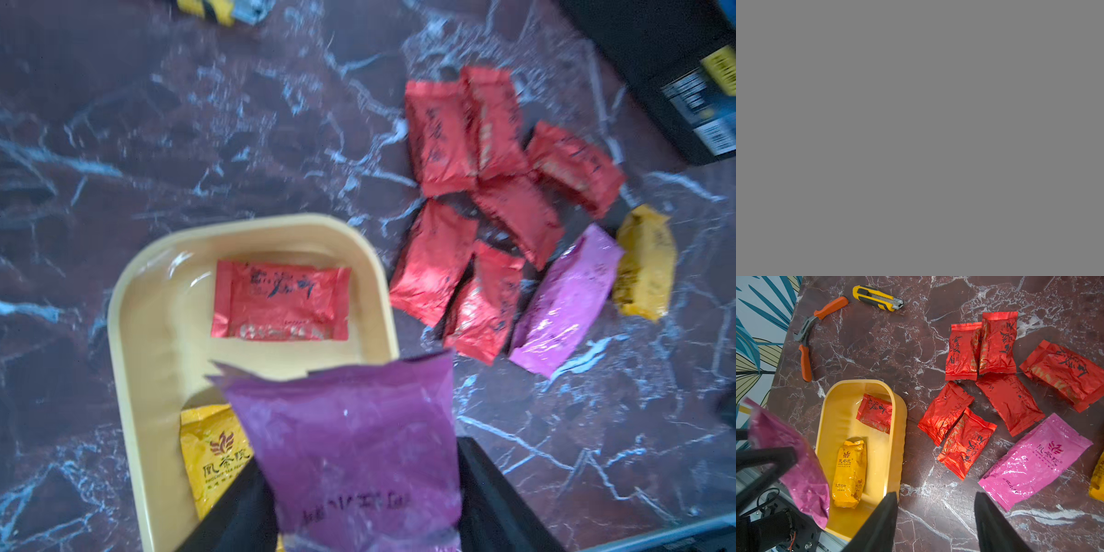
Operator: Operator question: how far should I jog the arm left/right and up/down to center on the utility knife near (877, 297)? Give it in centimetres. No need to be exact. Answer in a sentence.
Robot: It needs 14 cm to the left and 15 cm up.
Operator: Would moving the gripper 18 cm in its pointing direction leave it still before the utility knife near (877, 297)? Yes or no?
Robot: Yes.
